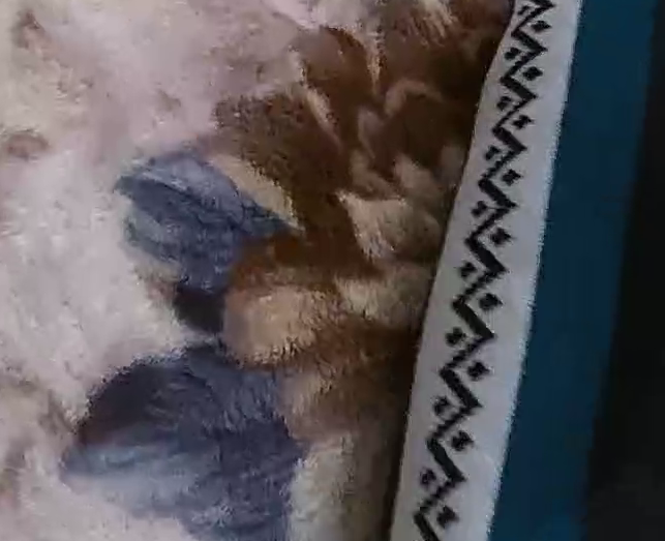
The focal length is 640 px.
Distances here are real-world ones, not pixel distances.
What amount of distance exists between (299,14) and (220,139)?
10.3 cm

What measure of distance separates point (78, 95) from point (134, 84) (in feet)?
0.114

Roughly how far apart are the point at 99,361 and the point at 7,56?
0.211 meters

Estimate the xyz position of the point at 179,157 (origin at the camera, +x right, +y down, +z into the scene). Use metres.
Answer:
(-0.085, -0.067, 0.351)

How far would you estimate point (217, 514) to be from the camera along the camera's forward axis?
295mm

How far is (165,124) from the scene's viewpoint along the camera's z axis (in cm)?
35.7

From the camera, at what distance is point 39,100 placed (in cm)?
34.9

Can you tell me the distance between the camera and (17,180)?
33.4 cm

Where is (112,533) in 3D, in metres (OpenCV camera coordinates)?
(-0.114, 0.127, 0.288)

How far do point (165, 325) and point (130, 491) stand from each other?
3.45 inches

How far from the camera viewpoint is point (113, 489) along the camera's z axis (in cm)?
29.7

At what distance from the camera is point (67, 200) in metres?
0.336

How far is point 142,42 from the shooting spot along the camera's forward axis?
1.212 feet

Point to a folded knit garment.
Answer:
(622, 307)

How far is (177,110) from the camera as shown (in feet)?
1.182
